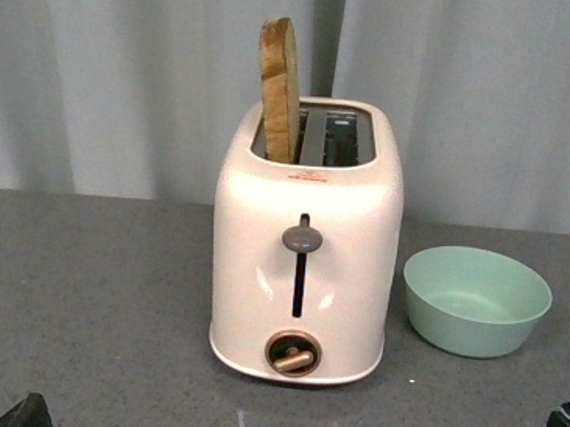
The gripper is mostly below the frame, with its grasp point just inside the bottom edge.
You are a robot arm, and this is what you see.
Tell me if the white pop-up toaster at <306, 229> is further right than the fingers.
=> yes
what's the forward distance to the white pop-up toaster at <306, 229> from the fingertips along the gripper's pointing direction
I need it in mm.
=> 259 millimeters forward.
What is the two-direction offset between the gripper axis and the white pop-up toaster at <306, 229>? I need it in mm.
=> Move the gripper 32 millimeters right and 84 millimeters down.
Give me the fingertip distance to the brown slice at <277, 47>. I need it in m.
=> Around 0.362 meters, I'd say.
